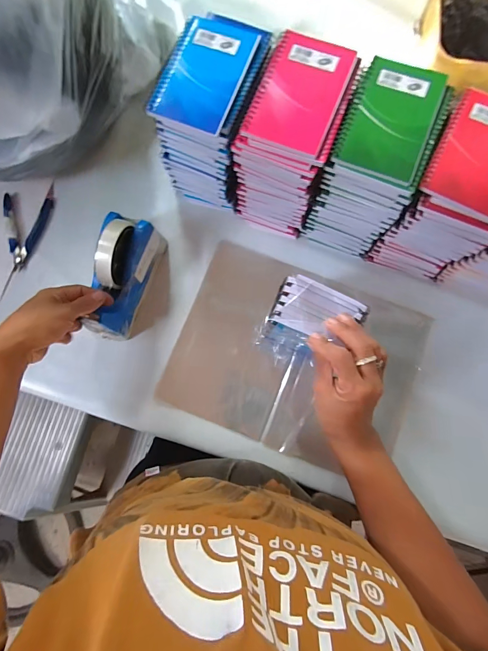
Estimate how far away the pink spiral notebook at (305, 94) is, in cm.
34.9
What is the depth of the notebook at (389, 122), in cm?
34.5
